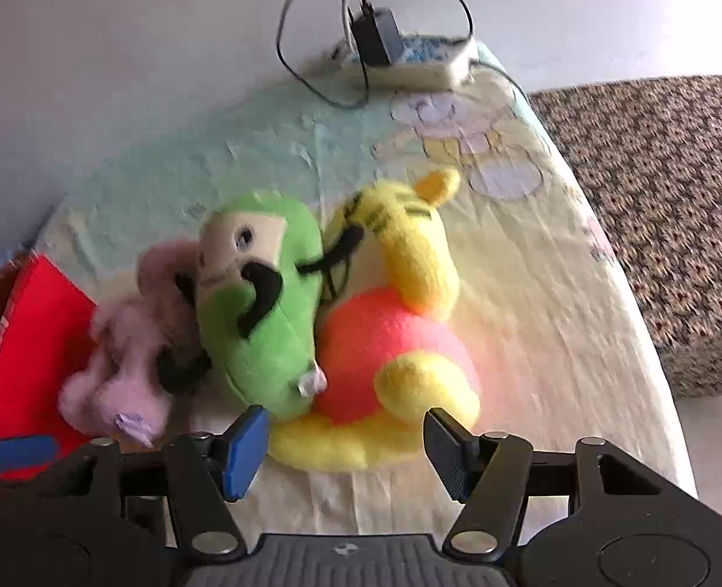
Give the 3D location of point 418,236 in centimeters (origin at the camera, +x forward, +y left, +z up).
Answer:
(21.8, -2.8, 2.8)

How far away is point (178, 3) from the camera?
45.5 centimetres

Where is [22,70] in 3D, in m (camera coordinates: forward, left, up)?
(0.462, 0.515, 0.349)

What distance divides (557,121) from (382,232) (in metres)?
0.484

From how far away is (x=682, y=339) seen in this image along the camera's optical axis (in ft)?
1.099

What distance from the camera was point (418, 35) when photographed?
48.8 cm

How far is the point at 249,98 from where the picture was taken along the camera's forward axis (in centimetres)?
59.3

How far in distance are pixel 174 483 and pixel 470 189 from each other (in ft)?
1.095

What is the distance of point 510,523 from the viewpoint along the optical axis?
61 mm

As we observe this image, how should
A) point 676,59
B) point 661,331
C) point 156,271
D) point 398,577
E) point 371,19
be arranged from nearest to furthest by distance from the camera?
point 398,577 → point 156,271 → point 661,331 → point 371,19 → point 676,59

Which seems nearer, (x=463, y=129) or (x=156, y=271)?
(x=156, y=271)

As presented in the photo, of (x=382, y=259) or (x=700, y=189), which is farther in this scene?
(x=700, y=189)

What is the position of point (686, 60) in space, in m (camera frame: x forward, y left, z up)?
(0.533, -0.572, 0.412)

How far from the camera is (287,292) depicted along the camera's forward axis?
0.206 meters

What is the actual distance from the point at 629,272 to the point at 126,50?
0.693 m

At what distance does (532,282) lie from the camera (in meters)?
0.287

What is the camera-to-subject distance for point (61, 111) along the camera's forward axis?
1.757 feet

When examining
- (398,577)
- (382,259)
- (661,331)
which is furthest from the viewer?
(661,331)

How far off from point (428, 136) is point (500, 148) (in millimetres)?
75

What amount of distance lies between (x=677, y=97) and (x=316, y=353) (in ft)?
2.323

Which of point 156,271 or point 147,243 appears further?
point 147,243

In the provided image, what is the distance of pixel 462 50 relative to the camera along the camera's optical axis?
1.444 ft

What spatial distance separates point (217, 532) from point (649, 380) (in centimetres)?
25.7
